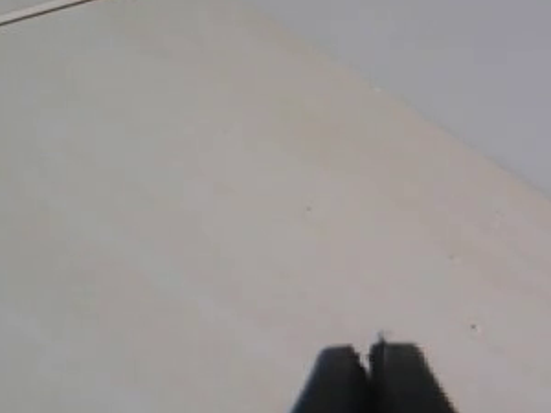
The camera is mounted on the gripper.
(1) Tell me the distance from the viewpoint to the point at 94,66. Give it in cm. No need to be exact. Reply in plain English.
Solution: The camera is 54 cm from the point at 94,66.
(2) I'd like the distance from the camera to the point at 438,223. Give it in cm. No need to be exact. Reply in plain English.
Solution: Around 56 cm.
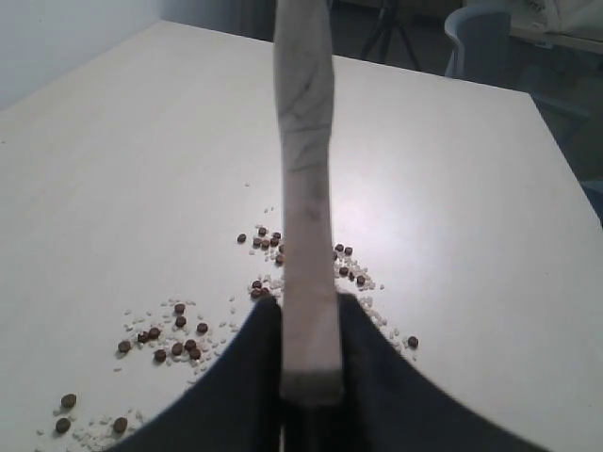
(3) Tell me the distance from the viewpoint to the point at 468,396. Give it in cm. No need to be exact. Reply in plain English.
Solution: The camera is 32 cm from the point at 468,396.
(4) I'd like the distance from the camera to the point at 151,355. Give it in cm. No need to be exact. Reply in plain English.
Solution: Around 31 cm.
